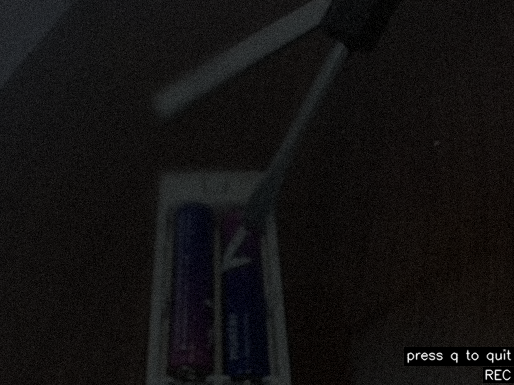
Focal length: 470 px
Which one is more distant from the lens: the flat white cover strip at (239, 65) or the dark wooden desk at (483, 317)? The flat white cover strip
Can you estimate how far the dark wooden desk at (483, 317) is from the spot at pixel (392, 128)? Roughly 90 mm
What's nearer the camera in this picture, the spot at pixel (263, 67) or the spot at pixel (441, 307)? The spot at pixel (441, 307)
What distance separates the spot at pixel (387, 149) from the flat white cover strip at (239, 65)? Roughly 124 mm
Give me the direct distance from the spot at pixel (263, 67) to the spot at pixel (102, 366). Roughly 182 mm
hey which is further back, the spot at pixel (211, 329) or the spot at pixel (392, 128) The spot at pixel (392, 128)
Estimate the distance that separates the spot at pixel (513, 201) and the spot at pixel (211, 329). Roughly 110 mm
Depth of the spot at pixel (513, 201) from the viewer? Roughly 142 mm
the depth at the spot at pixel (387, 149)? Roughly 182 mm
